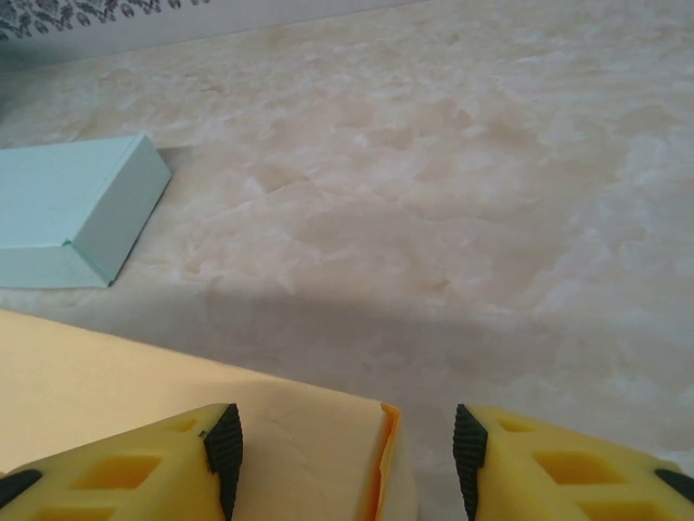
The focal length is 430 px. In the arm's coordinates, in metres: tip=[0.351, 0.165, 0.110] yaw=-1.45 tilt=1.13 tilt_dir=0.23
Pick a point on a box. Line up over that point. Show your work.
Box: pixel (78, 201)
Going straight down, the gripper lands at: (351, 428)
Gap right in the picture ≈ -0.188 m
Gap up in the picture ≈ 0.170 m
Picture right, in the arm's axes = (cos(yaw), sin(yaw)) = (cos(-1.45), sin(-1.45)) = (0.121, -0.993)
Picture up, in the arm's axes = (-sin(yaw), cos(yaw)) = (0.993, 0.121)
Move = gap right × picture right + gap up × picture up = -0.188 × (0.121, -0.993) + 0.170 × (0.993, 0.121) = (0.146, 0.207) m
New position = tip + move = (0.351, 0.165) + (0.146, 0.207) = (0.497, 0.372) m
Length of the move = √(0.146² + 0.207²) = 0.253 m
Lined up before the move (within 0.02 m)? 0.253 ≥ 0.02, so no
